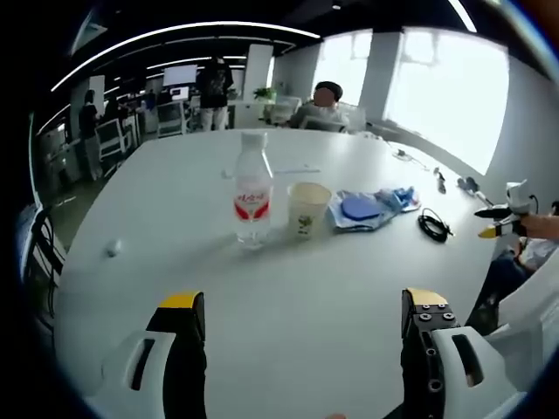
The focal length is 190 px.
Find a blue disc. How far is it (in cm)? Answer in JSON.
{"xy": [359, 209], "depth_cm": 40.3}
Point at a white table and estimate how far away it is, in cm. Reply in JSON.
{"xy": [288, 297], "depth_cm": 23.2}
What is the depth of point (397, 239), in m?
0.36
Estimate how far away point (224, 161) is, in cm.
54.8
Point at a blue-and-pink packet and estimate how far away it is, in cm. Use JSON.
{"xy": [400, 195], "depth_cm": 47.1}
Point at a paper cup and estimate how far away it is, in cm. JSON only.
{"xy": [308, 209], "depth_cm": 27.9}
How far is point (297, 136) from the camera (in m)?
0.91
